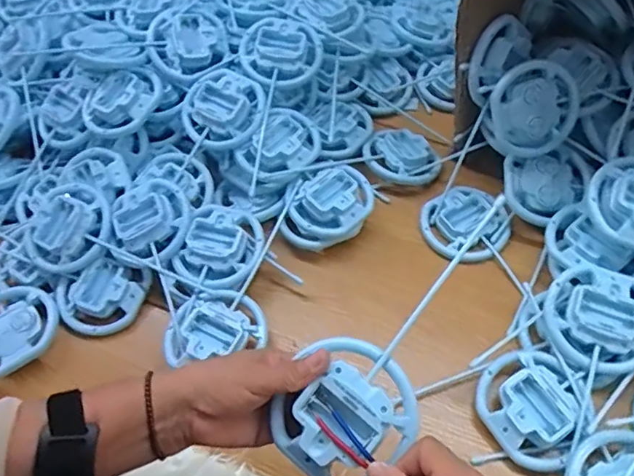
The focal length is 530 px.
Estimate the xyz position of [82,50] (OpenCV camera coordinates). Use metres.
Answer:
(-0.301, -0.241, 0.675)

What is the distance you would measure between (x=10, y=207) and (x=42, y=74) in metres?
0.20

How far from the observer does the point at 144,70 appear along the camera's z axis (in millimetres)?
673

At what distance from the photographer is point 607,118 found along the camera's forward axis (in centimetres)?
60.1

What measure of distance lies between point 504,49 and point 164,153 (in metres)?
0.43

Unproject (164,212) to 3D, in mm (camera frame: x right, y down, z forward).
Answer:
(-173, -29, 603)

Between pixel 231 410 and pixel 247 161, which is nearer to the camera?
pixel 231 410

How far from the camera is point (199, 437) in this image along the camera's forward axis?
1.257 feet

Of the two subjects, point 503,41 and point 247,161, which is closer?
point 503,41

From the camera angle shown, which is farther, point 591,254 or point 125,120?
point 125,120

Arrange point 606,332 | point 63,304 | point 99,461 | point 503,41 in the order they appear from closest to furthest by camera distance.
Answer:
point 99,461
point 606,332
point 503,41
point 63,304

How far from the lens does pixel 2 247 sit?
66.7cm

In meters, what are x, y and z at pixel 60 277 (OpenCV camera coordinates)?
(-0.297, 0.045, 0.623)

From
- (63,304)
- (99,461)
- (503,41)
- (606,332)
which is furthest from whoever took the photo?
(63,304)

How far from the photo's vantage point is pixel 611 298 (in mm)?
496

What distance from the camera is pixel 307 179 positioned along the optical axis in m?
0.64

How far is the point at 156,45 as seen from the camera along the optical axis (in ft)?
2.23

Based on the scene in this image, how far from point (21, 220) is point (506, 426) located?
24.24 inches

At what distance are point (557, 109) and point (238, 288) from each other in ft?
1.34

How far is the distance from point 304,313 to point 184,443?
250mm

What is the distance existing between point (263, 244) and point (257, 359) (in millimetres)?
223

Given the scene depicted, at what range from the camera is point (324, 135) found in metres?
0.67

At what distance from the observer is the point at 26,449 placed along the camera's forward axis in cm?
35.0
